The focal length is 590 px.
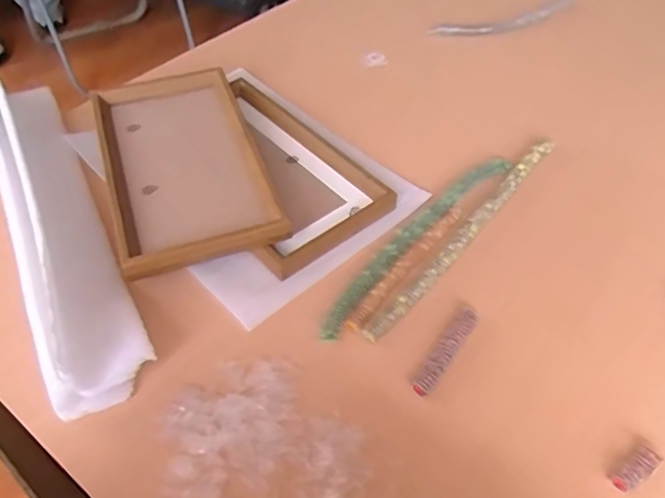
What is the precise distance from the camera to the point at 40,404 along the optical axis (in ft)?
1.494

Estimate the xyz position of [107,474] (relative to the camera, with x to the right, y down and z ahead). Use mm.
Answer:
(-162, 163, 431)

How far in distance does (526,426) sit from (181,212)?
1.156ft

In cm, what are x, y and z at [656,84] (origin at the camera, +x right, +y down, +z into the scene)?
(42.7, -21.6, 75.7)

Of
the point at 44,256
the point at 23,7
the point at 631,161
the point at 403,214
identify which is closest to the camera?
the point at 44,256

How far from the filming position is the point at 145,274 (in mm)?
508

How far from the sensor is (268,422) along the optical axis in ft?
1.455

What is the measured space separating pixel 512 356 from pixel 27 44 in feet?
6.577

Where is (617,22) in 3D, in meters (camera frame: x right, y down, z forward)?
(0.413, -0.329, 0.836)

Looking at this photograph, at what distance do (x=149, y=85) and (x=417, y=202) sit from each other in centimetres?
32.7

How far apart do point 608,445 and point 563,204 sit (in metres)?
0.260

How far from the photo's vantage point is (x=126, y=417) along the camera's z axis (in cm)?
45.7

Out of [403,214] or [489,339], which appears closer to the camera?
[489,339]

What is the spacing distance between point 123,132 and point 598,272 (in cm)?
50.0

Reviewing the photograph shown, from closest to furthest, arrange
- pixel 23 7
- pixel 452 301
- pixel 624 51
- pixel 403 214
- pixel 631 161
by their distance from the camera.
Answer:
pixel 452 301 → pixel 403 214 → pixel 631 161 → pixel 624 51 → pixel 23 7

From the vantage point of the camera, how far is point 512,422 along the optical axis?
0.460m

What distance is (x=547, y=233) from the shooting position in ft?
1.898

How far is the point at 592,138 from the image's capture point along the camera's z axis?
27.22 inches

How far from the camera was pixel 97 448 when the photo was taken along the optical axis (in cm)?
44.3

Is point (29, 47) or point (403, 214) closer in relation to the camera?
point (403, 214)

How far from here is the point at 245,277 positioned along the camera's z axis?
530 mm

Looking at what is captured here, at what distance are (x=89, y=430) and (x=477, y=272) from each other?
347 mm
